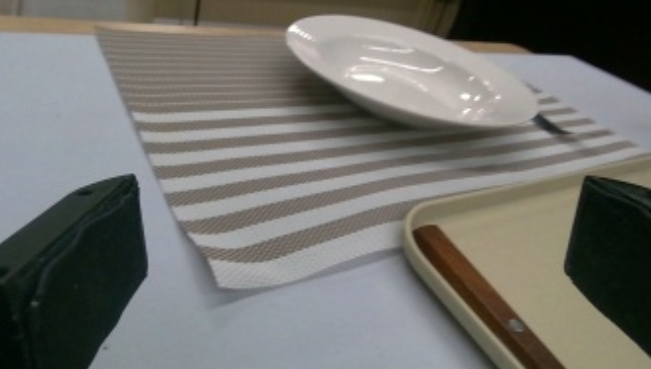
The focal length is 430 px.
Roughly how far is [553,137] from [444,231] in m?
0.223

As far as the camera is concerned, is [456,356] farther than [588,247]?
Yes

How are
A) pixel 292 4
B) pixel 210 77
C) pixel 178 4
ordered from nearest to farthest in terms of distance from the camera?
pixel 210 77 < pixel 178 4 < pixel 292 4

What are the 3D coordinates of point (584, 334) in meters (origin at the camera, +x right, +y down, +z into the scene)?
(0.118, 0.068, 0.198)

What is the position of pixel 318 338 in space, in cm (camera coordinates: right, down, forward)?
(-0.3, 5.9, 16.5)

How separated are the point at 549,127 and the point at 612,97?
215 millimetres

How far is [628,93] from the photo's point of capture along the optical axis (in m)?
0.582

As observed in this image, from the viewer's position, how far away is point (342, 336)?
0.551 feet

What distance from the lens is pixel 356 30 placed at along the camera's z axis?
413 mm

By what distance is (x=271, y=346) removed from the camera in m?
0.157

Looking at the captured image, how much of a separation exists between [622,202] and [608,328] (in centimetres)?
16.1

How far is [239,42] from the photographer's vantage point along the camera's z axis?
406 mm

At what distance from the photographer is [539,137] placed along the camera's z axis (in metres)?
0.384

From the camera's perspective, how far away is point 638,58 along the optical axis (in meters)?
1.130

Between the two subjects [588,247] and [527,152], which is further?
[527,152]

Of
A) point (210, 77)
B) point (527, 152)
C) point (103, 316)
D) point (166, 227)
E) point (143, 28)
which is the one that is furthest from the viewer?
point (143, 28)

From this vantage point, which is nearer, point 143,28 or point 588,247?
point 588,247

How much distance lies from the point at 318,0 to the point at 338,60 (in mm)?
1405

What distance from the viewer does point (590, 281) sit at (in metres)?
0.087

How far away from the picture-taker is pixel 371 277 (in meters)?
0.198

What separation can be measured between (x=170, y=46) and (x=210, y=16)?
1.210m

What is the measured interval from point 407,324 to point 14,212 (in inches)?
6.79

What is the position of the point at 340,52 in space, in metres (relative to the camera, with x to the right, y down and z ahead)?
(0.013, -0.120, 0.388)
